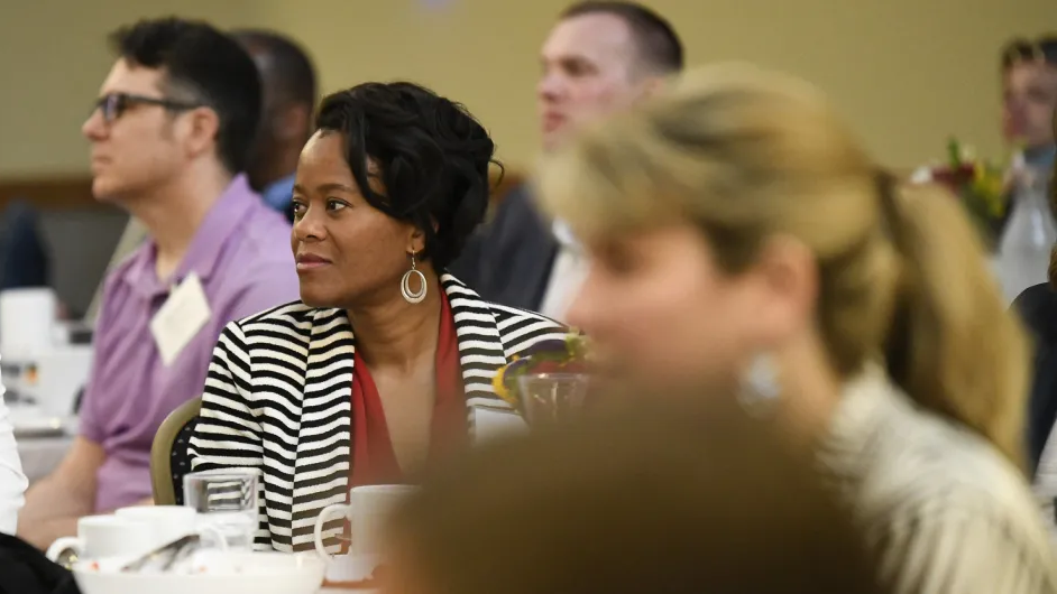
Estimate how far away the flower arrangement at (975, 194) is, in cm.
943.7
